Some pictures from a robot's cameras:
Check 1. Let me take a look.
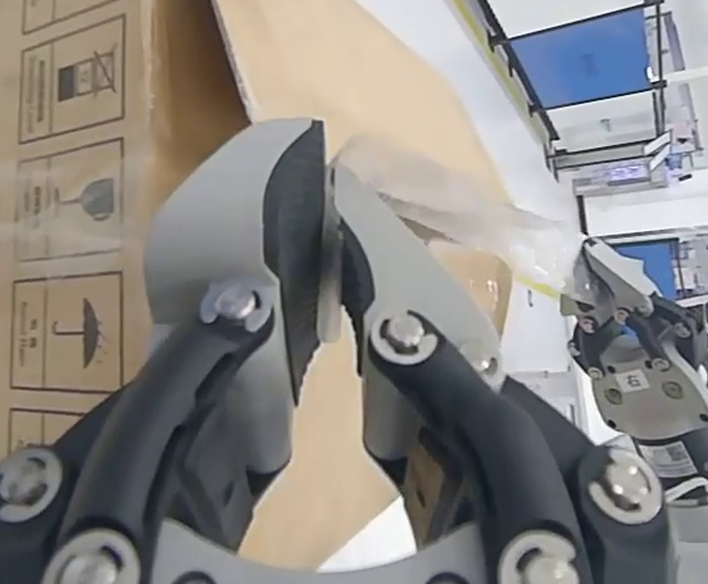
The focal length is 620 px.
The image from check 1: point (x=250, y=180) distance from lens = 10 centimeters.
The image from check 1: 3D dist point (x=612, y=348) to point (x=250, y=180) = 37 centimeters.
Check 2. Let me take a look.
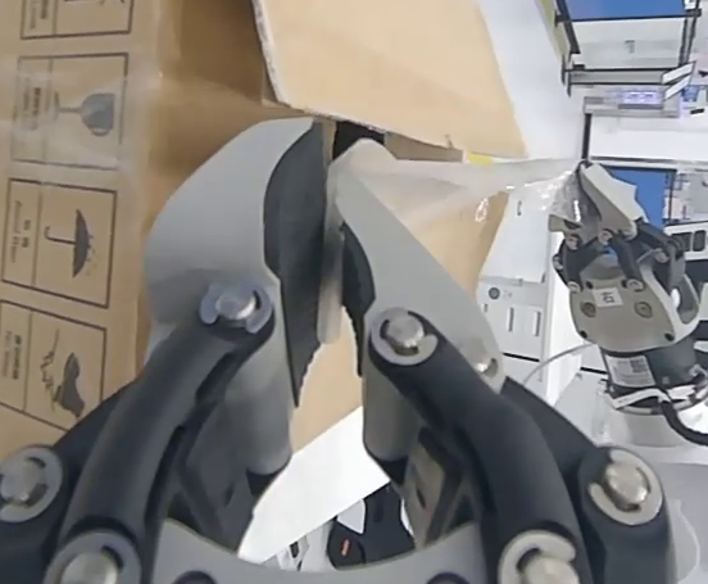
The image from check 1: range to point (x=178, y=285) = 10 centimeters.
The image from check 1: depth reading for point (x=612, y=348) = 42 centimeters.
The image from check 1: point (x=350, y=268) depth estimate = 11 centimeters.
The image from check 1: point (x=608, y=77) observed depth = 460 centimeters.
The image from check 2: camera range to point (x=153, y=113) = 16 centimeters.
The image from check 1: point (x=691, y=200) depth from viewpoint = 557 centimeters.
